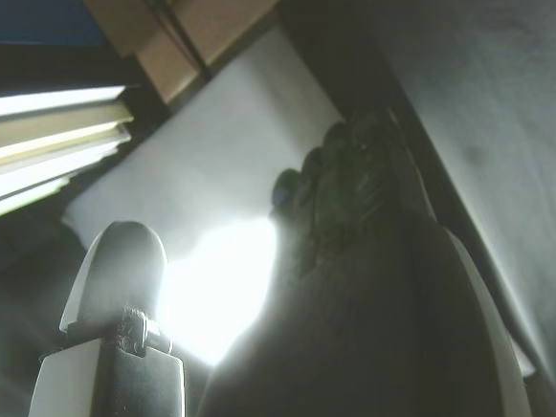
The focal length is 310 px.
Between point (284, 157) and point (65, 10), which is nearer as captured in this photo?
point (65, 10)

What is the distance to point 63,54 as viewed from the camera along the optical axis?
28.3cm

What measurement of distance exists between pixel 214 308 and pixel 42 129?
1.300 feet

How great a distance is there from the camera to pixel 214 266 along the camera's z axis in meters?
0.53

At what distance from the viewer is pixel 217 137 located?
457 millimetres

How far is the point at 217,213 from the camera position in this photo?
0.50m

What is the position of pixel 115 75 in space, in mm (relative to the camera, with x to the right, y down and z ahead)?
(-160, -132, 324)

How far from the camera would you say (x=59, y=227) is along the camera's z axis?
60.7 centimetres

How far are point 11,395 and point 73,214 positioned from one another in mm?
429

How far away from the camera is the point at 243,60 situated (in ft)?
1.38

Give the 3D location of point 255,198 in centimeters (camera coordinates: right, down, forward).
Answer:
(-3.3, -1.5, 47.2)

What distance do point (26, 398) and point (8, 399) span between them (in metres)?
0.03

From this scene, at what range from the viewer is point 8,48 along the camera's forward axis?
0.24 metres

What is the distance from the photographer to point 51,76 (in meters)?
0.26

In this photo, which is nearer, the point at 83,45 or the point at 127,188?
the point at 83,45

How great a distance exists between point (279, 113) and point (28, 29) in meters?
0.27

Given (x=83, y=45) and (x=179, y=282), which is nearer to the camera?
(x=83, y=45)

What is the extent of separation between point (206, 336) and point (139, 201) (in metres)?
0.28

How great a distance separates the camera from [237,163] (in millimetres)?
462

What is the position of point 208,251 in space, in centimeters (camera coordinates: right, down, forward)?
(-11.7, 7.2, 52.7)

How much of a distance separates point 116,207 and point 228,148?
0.24 meters
